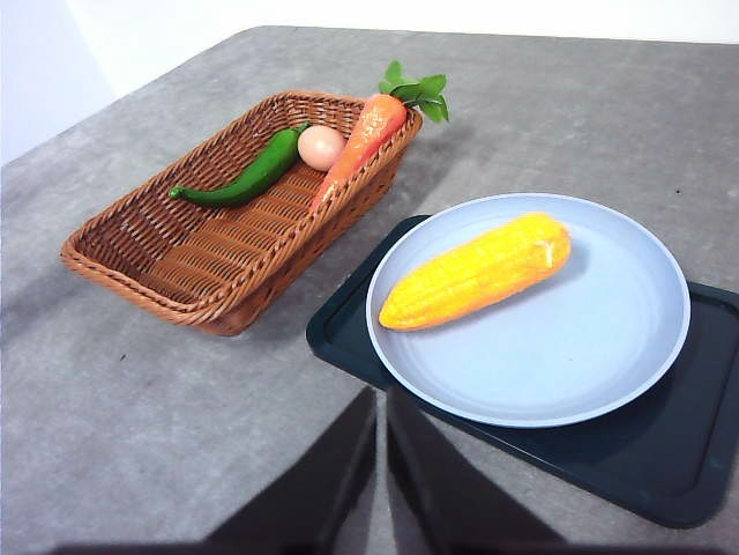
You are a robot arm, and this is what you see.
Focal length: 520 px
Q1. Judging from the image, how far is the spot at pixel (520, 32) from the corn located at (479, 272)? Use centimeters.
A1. about 51.3 centimeters

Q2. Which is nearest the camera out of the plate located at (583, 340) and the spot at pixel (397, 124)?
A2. the plate located at (583, 340)

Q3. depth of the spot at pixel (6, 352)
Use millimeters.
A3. about 438 millimeters

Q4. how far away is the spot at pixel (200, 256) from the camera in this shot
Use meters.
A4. about 0.469 meters

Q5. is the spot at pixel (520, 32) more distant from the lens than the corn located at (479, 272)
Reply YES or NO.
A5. YES

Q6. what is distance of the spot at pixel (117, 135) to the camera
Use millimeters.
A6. about 725 millimeters

